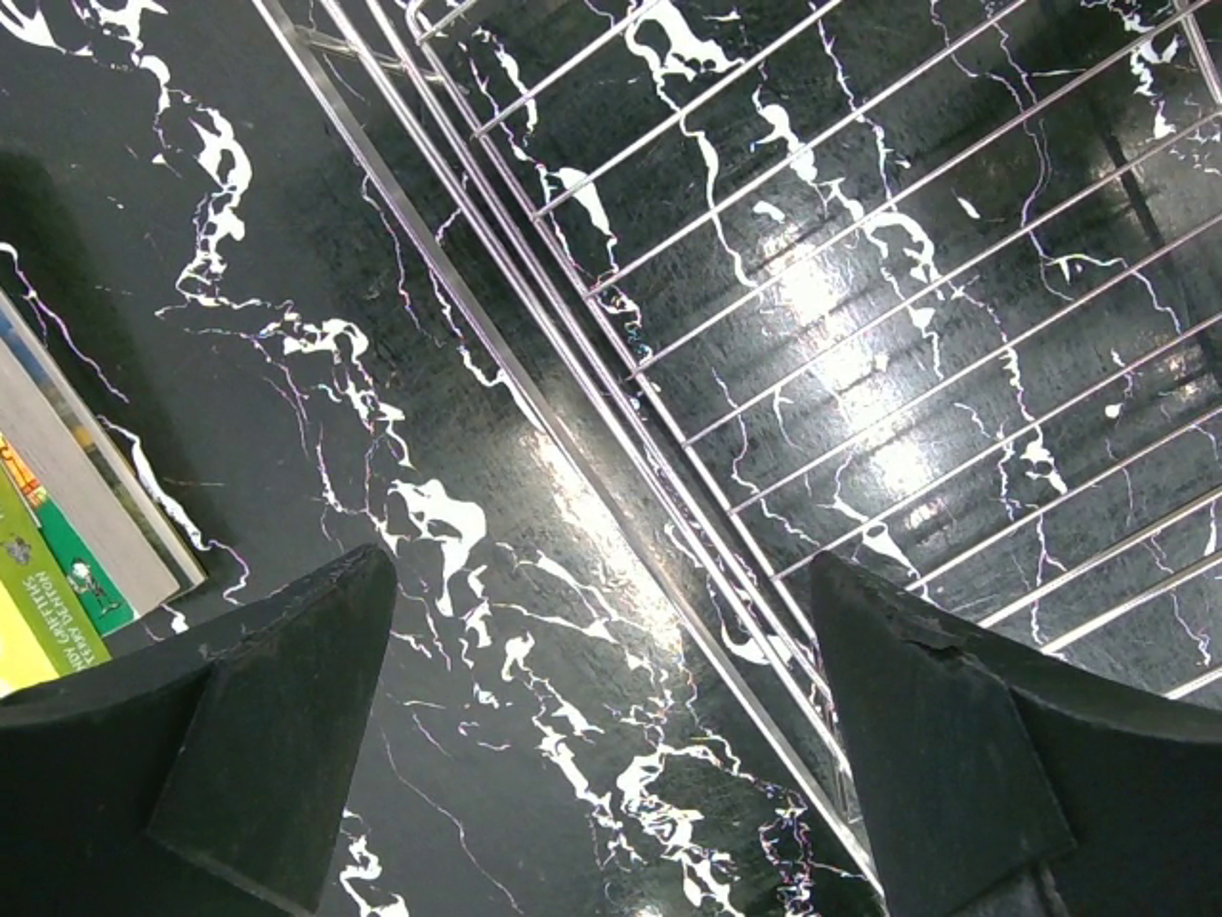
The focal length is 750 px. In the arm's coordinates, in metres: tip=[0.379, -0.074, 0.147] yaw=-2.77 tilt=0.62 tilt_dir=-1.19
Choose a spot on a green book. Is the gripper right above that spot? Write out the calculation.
Green book: pixel (31, 577)
Going straight down, the gripper lands at: (610, 431)
Error right in the picture ≈ -0.191 m
Error up in the picture ≈ -0.044 m
Picture right, in the arm's axes = (cos(yaw), sin(yaw)) = (cos(-2.77), sin(-2.77)) = (-0.932, -0.363)
Picture up, in the arm's axes = (-sin(yaw), cos(yaw)) = (0.363, -0.932)
Move = error right × picture right + error up × picture up = -0.191 × (-0.932, -0.363) + (-0.044) × (0.363, -0.932) = (0.162, 0.110) m
Goal = tip + move = (0.379, -0.074) + (0.162, 0.110) = (0.541, 0.036) m
Length of the move = √(0.162² + 0.110²) = 0.196 m
Lined up (within 0.02 m)? 0.196 ≥ 0.02, so no
